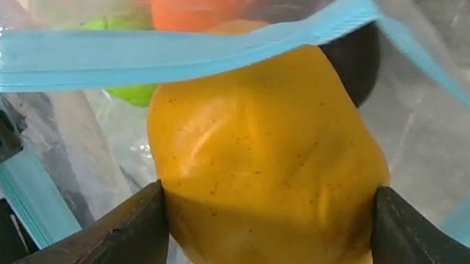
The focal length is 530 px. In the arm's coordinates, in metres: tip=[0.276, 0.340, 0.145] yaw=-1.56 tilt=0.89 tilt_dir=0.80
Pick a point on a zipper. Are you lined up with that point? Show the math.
Zipper: pixel (159, 55)
Where the gripper would land, going straight down: (270, 196)
Offset right in the picture ≈ 0.006 m (measured parallel to the ground, though from here the point appears left of the landing spot)
Offset up in the picture ≈ 0.045 m
Picture right, in the arm's axes = (cos(yaw), sin(yaw)) = (cos(-1.56), sin(-1.56)) = (0.011, -1.000)
Picture up, in the arm's axes = (-sin(yaw), cos(yaw)) = (1.000, 0.011)
Move = offset right * picture right + offset up * picture up = 0.006 * (0.011, -1.000) + 0.045 * (1.000, 0.011) = (0.045, -0.006) m
Goal = tip + move = (0.276, 0.340) + (0.045, -0.006) = (0.321, 0.334) m
Distance to move = sqrt(0.045^2 + (-0.006)^2) = 0.045 m
Lined up (within 0.02 m)? 0.045 >= 0.02, so no
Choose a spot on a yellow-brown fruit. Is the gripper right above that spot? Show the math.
Yellow-brown fruit: pixel (265, 188)
Where the gripper would land, going straight down: (270, 196)
Offset right in the picture ≈ 0.014 m
Offset up in the picture ≈ 0.012 m
Picture right, in the arm's axes = (cos(yaw), sin(yaw)) = (cos(-1.56), sin(-1.56)) = (0.011, -1.000)
Picture up, in the arm's axes = (-sin(yaw), cos(yaw)) = (1.000, 0.011)
Move = offset right * picture right + offset up * picture up = 0.014 * (0.011, -1.000) + 0.012 * (1.000, 0.011) = (0.012, -0.014) m
Goal = tip + move = (0.276, 0.340) + (0.012, -0.014) = (0.288, 0.326) m
Distance to move = sqrt(0.012^2 + (-0.014)^2) = 0.018 m
Lined up (within 0.02 m)? 0.018 < 0.02, so yes
